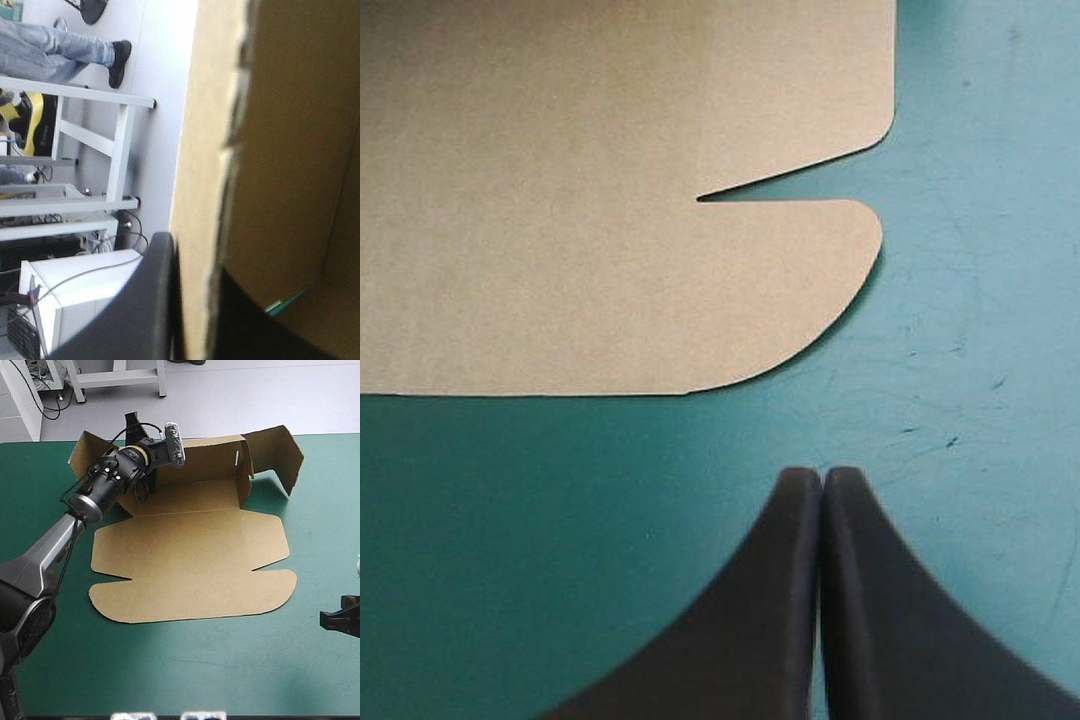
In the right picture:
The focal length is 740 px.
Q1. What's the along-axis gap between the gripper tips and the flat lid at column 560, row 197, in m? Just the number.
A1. 0.278

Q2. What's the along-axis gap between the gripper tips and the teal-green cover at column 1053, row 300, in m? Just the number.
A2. 0.209

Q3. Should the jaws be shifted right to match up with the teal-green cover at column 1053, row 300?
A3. Yes

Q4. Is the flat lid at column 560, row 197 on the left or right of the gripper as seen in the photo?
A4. left

